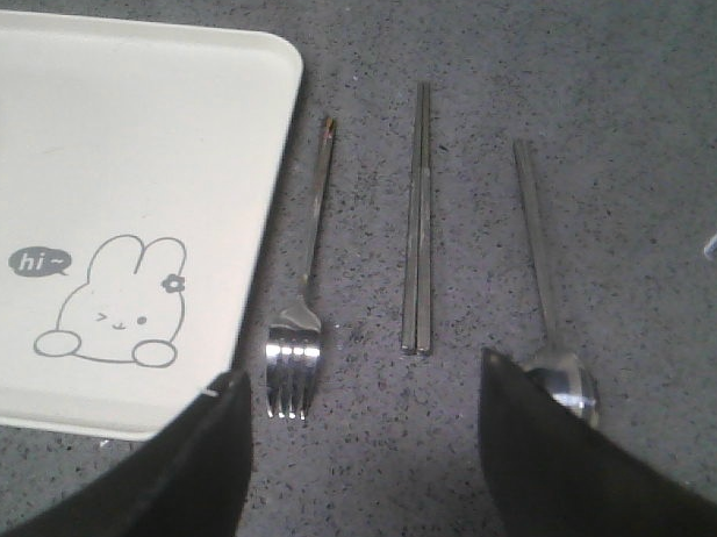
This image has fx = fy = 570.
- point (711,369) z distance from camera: 27 cm
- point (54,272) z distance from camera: 29 cm
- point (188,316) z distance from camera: 28 cm
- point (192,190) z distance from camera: 32 cm
